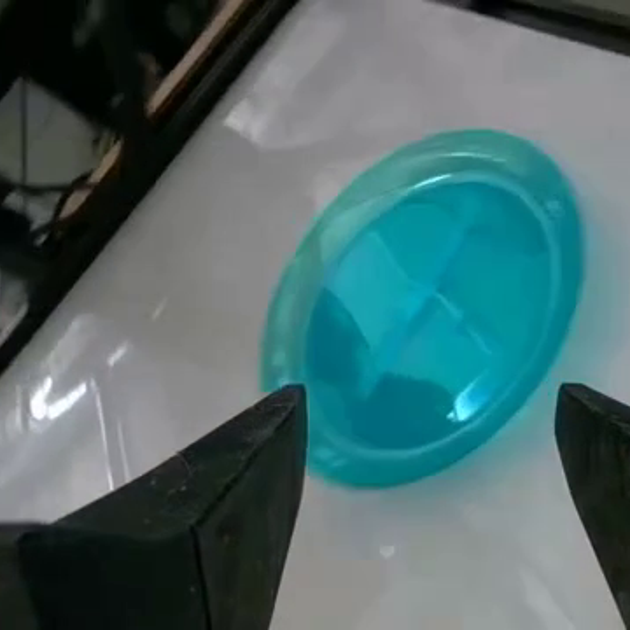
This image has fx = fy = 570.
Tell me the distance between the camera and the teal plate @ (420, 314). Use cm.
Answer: 23.9
